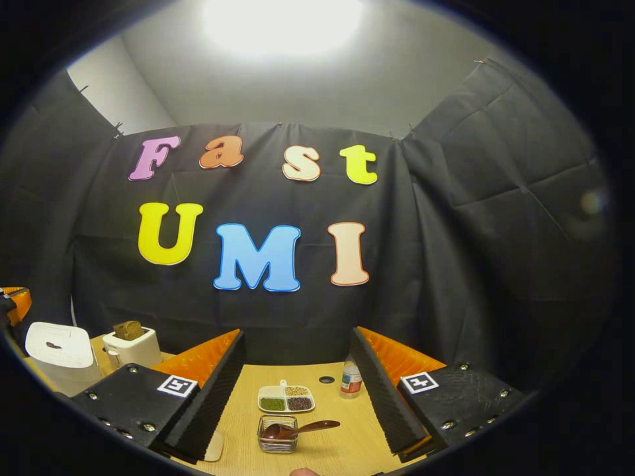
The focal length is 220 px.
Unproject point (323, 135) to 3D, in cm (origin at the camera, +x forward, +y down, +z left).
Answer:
(114.2, -69.7, -5.3)

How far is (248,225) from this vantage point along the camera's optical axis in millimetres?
901

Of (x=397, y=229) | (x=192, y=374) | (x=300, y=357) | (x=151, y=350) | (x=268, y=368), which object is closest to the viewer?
(x=192, y=374)

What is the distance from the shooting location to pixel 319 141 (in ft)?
3.67

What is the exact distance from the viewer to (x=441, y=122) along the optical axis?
729 millimetres

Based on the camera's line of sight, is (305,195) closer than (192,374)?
No

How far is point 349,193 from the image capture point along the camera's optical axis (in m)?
1.03

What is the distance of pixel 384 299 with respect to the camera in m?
0.86

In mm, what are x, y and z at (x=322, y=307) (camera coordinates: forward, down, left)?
(846, 327, -26)

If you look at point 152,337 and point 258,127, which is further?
point 258,127

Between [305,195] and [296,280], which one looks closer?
[296,280]

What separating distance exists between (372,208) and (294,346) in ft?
2.64

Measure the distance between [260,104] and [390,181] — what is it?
7.569 feet

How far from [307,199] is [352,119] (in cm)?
222.6

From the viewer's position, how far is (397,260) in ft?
2.91

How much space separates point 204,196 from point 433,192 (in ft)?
3.54

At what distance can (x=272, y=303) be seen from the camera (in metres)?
0.83

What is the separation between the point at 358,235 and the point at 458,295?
1.735 ft

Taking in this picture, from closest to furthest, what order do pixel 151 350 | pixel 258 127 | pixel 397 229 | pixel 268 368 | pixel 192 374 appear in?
pixel 192 374 → pixel 151 350 → pixel 268 368 → pixel 397 229 → pixel 258 127

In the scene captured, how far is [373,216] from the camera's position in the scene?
99.6cm

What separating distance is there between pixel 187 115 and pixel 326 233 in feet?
10.47

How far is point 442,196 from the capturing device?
80.0 cm

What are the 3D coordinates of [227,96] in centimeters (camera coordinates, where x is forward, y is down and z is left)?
(199.3, -213.2, 110.8)
